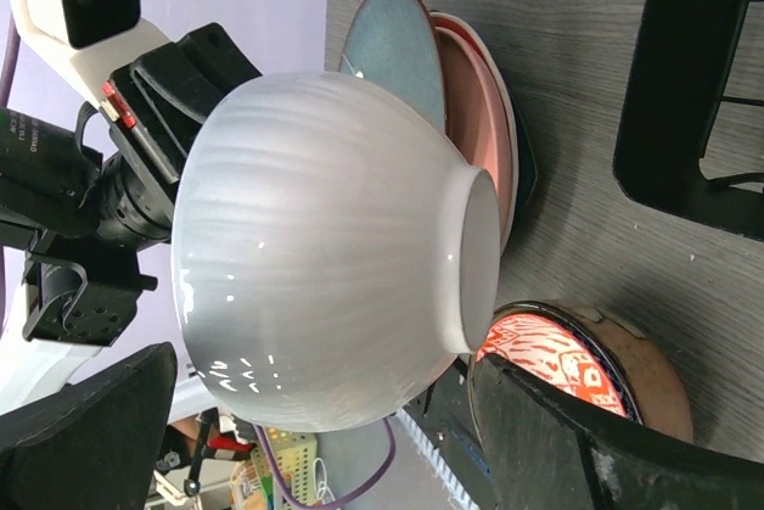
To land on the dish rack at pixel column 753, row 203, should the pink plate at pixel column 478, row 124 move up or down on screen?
Down.
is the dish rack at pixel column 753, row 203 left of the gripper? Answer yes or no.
No.
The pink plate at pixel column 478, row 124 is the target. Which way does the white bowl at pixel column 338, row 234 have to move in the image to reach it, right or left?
Right.
